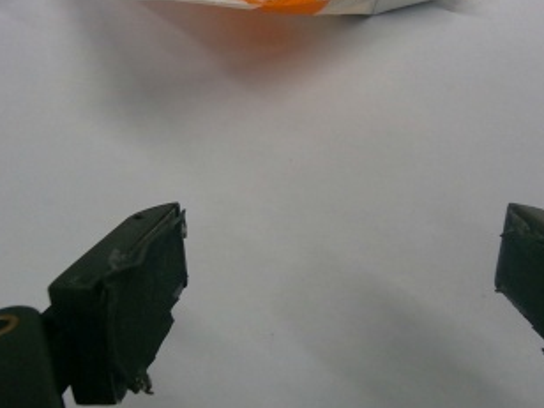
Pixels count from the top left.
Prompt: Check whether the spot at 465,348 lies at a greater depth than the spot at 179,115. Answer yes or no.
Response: no

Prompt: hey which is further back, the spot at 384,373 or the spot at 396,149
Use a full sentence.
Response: Depth comparison of the spot at 384,373 and the spot at 396,149: the farther is the spot at 396,149.

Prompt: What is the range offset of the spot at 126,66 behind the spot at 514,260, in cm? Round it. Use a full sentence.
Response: The front-to-back separation from the spot at 514,260 back to the spot at 126,66 is 12 cm.

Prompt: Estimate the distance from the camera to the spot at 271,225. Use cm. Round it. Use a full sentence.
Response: The estimated depth of the spot at 271,225 from the camera is 15 cm.

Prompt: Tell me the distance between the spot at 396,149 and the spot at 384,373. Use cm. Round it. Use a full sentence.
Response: In the real scene, the spot at 396,149 and the spot at 384,373 are separated by 9 cm, point to point.

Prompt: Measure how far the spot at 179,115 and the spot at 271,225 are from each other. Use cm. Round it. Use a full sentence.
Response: A string stretched from the spot at 179,115 to the spot at 271,225 would measure 7 cm.

